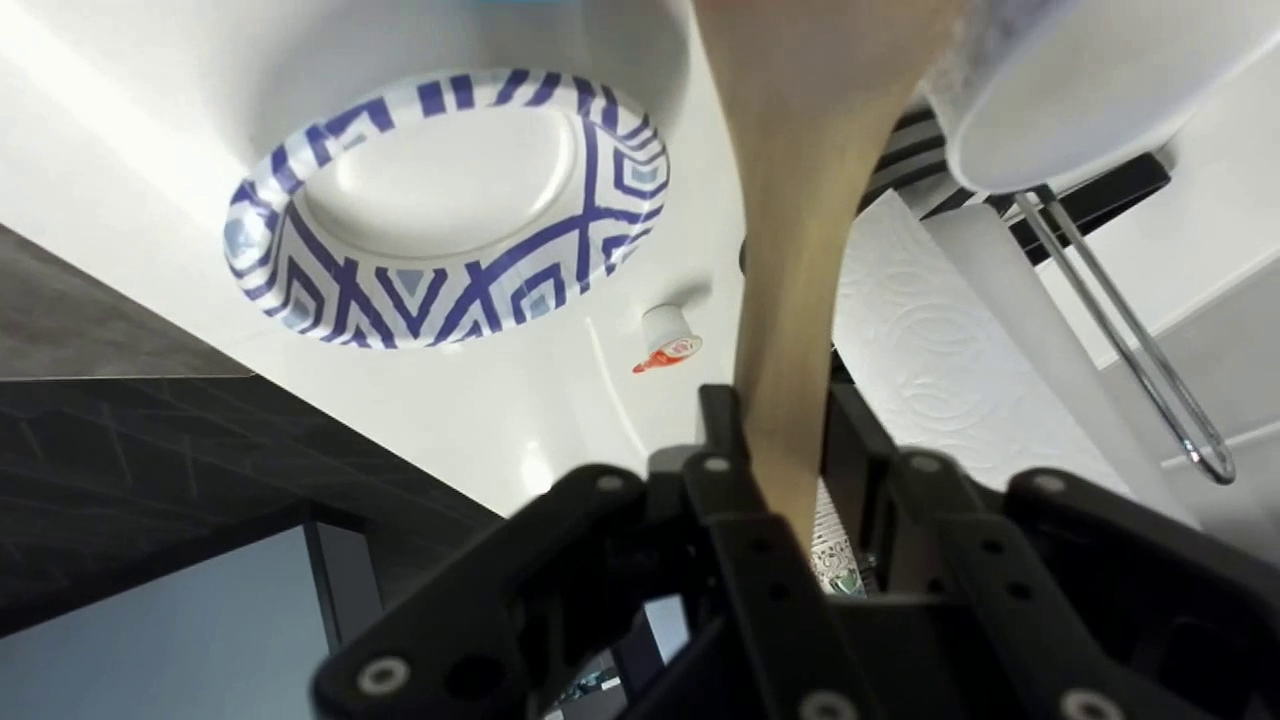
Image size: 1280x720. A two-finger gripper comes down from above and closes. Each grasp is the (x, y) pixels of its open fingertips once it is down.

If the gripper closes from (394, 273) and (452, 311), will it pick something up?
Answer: No

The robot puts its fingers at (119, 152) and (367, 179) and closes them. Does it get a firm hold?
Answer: Yes

